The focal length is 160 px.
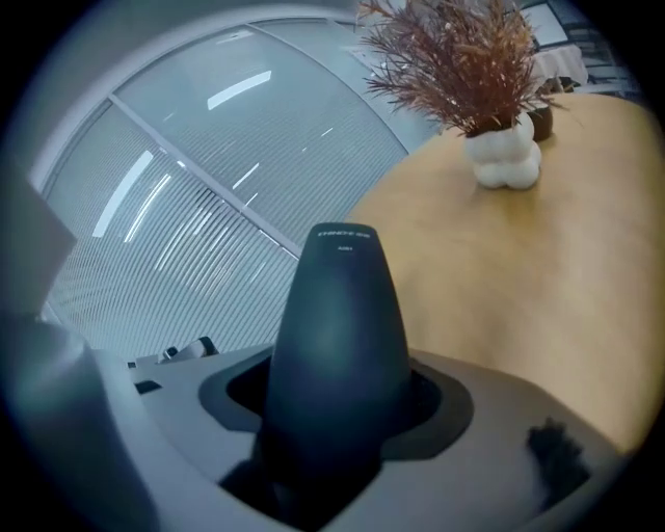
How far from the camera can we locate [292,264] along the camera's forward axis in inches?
26.14

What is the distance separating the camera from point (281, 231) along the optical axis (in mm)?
640

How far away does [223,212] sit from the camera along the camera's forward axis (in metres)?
0.539

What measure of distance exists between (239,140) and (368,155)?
719 millimetres

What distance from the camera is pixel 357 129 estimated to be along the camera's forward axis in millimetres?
807

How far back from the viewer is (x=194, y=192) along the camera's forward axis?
1.583 feet

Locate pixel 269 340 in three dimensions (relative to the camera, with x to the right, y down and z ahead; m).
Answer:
(-0.274, 0.322, 0.605)

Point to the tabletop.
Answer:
(540, 271)

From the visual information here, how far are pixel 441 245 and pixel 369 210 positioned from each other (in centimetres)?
32.7

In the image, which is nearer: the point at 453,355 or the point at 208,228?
the point at 453,355

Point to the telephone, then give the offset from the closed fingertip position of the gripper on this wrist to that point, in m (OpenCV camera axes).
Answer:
(338,334), offset (0.009, -0.023, -0.042)

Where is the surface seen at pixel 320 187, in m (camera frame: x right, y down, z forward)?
(-0.065, -0.375, 0.715)

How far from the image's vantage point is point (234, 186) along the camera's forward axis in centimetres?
55.0

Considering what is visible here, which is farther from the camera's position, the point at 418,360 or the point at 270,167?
the point at 270,167

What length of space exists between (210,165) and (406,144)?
4.326 feet

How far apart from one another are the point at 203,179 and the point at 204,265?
0.352m

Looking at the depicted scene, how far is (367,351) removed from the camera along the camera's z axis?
0.206ft

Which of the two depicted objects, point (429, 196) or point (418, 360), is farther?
point (429, 196)

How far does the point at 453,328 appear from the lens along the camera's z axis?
0.120 m
